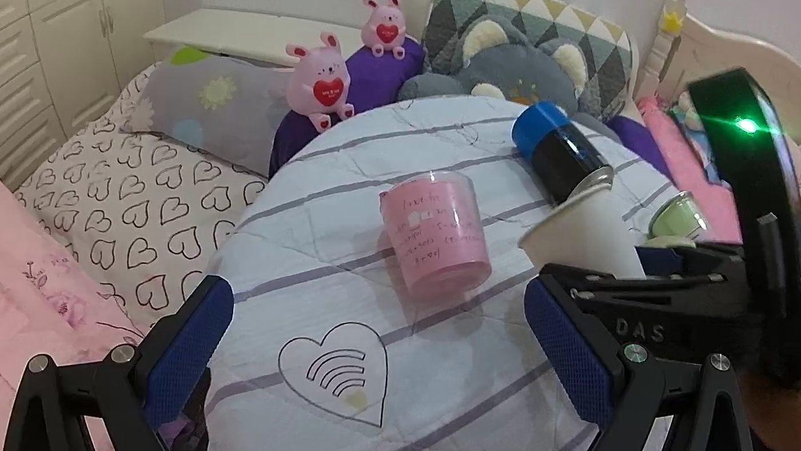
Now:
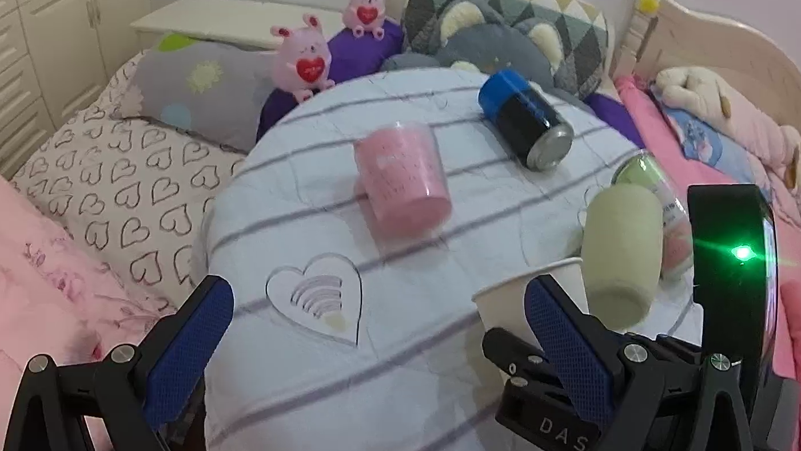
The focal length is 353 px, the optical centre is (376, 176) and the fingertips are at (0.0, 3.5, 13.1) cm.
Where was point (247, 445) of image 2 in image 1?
out of view
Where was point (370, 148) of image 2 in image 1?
[399, 201]
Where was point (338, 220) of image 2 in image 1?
[360, 280]
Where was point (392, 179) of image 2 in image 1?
[426, 241]
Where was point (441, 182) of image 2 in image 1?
[479, 241]
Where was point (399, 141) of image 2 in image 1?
[433, 194]
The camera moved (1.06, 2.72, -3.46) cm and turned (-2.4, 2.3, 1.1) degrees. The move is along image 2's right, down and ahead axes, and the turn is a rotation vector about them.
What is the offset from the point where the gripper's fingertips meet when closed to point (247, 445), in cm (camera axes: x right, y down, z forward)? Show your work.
Same point in image 1: out of view, so can't triangulate
Estimated depth ≈ 14.8 cm
Right of the camera ≈ -7.3 cm
Down from the camera ≈ 15.4 cm
Offset = (right, down, depth) - fingertips = (-7.3, 15.4, 14.8) - (0.0, 3.5, 13.1) = (-7.3, 11.9, 1.7) cm
Between the fingers? no
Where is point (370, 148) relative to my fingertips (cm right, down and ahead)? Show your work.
Same point in image 1: (399, 201)
Lens distortion: small
Corrected for the turn = (399, 201) rotated by (2.4, -2.3, -1.1) degrees = (385, 186)
Shift in y = 186 - 148 = 38 px
Pixels from centre = 186 - 176 = 10 px
Depth = (focal length × move down - pixels from centre × move ahead) / shift = (353 × 2.72 - 10 × (-3.46)) / 38 = (960.16 - (-34.6)) / 38 = 994.76 / 38 = 26.2 cm
Right of the camera = (x - centre x) × depth / focal length = (370 - 376) × 26.2 / 353 = -0.4 cm
Down from the camera = (y - centre y) × depth / focal length = (148 - 176) × 26.2 / 353 = -2.1 cm
Offset = (right, down, depth) - fingertips = (-0.4, -2.1, 26.2) - (0.0, 3.5, 13.1) = (-0.4, -5.6, 13.1) cm
Between the fingers? no
